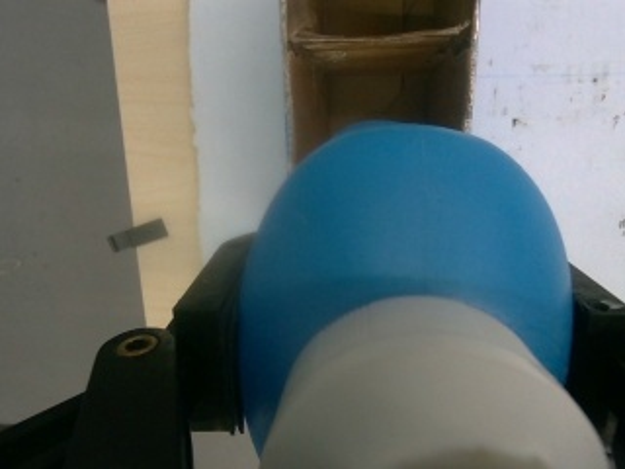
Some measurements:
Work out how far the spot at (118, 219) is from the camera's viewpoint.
about 1062mm
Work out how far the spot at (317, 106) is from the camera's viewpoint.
about 313mm
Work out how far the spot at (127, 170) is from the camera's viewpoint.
about 442mm
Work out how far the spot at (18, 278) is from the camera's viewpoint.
about 1139mm
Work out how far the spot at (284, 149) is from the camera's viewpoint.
about 406mm
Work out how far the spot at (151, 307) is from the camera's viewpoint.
about 477mm
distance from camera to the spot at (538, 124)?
about 375mm
